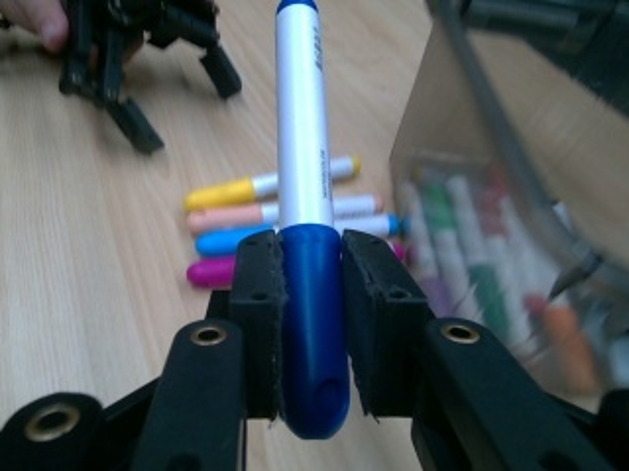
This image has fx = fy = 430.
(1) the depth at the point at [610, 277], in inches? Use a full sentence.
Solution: The point at [610, 277] has a depth from the camera of 5.3 in.
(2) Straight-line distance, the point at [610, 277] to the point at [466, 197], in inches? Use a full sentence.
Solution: The direct distance between the point at [610, 277] and the point at [466, 197] works out to 3.2 in.
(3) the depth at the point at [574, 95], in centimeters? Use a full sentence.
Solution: The point at [574, 95] is at a depth of 32.9 cm.
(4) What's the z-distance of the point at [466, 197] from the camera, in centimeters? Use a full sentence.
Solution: The point at [466, 197] is at a depth of 20.9 cm.
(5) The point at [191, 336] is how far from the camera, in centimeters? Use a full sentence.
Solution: From the viewpoint of this photo, the point at [191, 336] is 6.6 cm away.
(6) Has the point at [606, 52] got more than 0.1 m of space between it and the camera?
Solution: Yep.
